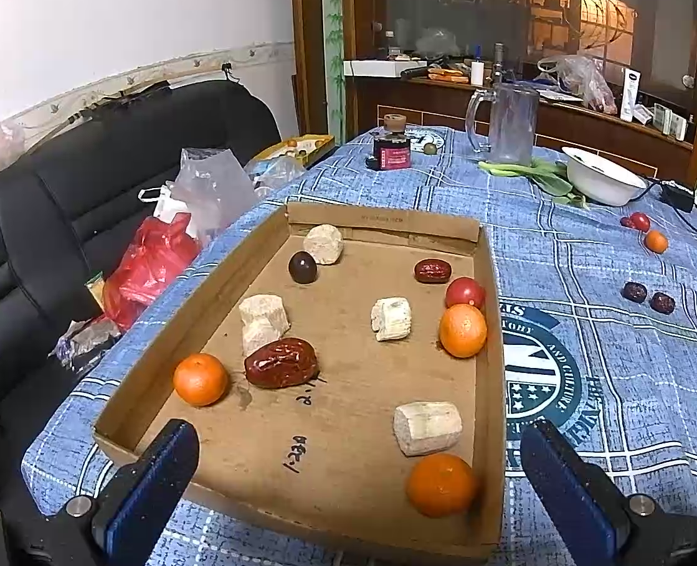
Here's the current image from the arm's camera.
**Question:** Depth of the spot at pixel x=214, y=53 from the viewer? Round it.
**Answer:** 127 cm

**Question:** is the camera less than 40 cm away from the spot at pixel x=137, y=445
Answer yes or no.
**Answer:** Yes

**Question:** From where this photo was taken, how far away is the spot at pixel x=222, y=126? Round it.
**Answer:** 119 cm

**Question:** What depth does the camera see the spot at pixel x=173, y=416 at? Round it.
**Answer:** 21 cm

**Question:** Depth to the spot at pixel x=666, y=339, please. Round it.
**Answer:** 26 cm

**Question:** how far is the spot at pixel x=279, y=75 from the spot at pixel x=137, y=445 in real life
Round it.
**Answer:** 176 cm

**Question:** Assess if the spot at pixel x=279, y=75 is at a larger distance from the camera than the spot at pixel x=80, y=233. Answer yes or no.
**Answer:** Yes

